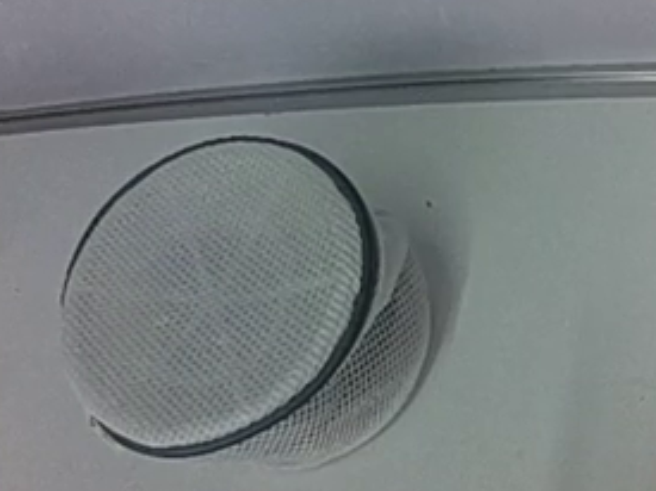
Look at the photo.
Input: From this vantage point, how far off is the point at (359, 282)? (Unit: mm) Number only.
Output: 351
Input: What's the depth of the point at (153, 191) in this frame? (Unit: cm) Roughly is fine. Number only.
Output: 41
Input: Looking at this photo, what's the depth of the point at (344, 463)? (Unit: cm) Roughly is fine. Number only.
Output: 44
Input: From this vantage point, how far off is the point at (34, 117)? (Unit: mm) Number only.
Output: 852
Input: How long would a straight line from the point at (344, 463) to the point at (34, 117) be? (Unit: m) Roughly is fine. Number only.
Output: 0.59
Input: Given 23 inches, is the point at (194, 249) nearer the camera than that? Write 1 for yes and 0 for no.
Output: 1
